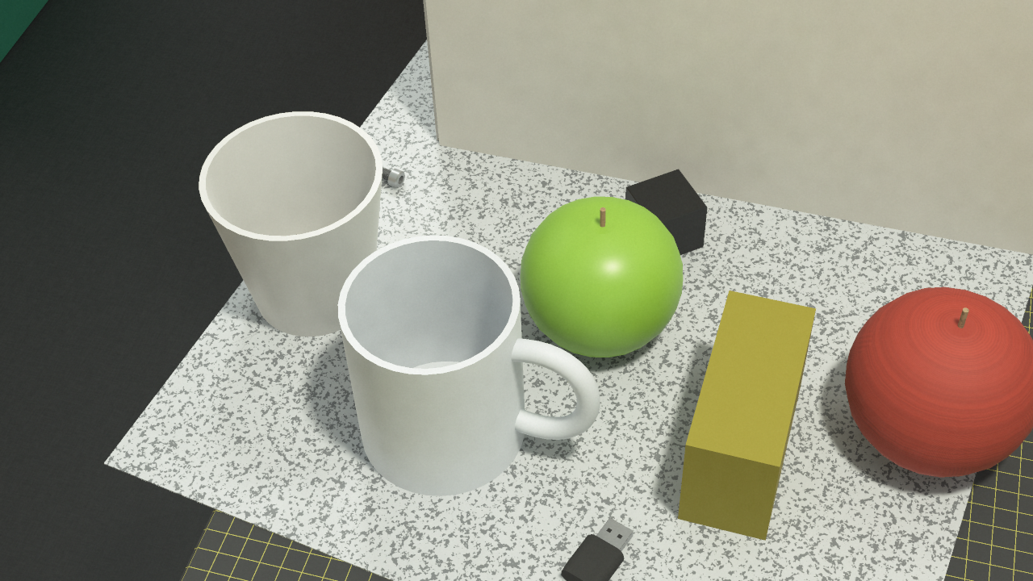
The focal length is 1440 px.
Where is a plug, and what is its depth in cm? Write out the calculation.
Pixel: (599, 553)
Edge pixels: (581, 542), (616, 568)
Span in pixels = sqrt((616 - 581)**2 + (568 - 542)**2) = 44 px
Real span ~ 1.8 cm
Depth = focal length * real span / span in pixels = 1440 * 1.8 / 44 = 58.9 cm
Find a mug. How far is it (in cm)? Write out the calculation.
Pixel: (460, 403)
Edge pixels: (389, 244), (507, 467)
Span in pixels = sqrt((507 - 389)**2 + (467 - 244)**2) = 252 px
Real span ~ 11.3 cm
Depth = focal length * real span / span in pixels = 1440 * 11.3 / 252 = 64.6 cm
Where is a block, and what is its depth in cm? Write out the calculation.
Pixel: (745, 415)
Edge pixels: (717, 527), (769, 298)
Span in pixels = sqrt((769 - 717)**2 + (527 - 298)**2) = 235 px
Real span ~ 10.2 cm
Depth = focal length * real span / span in pixels = 1440 * 10.2 / 235 = 62.5 cm
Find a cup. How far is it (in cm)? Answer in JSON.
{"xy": [295, 197], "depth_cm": 71.0}
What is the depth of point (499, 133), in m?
0.764
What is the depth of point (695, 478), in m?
0.599
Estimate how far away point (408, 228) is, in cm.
74.4
